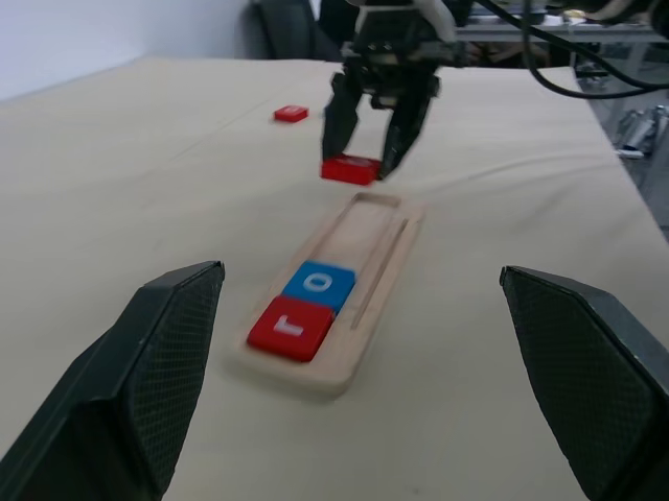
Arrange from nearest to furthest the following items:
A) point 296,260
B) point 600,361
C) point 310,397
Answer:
1. point 600,361
2. point 310,397
3. point 296,260

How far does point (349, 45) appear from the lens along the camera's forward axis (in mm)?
247

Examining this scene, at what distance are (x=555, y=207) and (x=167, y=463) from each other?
1.015 feet

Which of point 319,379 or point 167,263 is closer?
point 319,379

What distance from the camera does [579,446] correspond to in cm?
7.2

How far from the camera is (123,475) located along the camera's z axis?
0.062 meters

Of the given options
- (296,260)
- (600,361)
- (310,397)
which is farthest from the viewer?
(296,260)

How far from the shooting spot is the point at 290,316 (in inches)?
7.63

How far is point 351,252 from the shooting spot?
24.9 cm

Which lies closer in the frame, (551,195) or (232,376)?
(232,376)

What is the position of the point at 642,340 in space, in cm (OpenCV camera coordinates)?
(4.9, 1.4, 6.5)

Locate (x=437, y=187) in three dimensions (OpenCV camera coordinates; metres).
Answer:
(0.081, -0.052, 0.326)

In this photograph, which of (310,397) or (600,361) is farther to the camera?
(310,397)

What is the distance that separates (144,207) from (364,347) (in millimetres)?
212

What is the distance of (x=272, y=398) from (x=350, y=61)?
201 millimetres

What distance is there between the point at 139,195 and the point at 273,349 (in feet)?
0.692

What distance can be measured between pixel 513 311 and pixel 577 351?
2.7 cm

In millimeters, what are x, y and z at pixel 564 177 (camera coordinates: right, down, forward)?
(193, -63, 342)

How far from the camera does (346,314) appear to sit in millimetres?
204

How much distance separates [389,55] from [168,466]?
242 mm

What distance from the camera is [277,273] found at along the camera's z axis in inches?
9.24

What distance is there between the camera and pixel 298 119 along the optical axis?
1.533 ft

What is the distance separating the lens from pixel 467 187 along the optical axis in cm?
32.7
